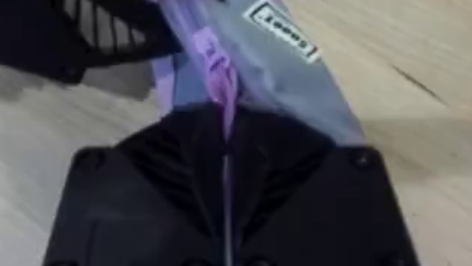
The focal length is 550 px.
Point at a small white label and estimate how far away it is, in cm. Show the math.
Location: (264, 14)
Endpoints: (253, 6), (320, 54)
Size in the image = √((320 − 253)² + (54 − 6)²) = 82 px
Actual size ≈ 3.8 cm
Distance = focal length × actual size ÷ size in the image = 550 × 3.8 ÷ 82 = 25.5 cm
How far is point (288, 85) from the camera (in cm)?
22.9
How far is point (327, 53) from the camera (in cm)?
31.1
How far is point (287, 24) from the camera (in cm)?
25.1
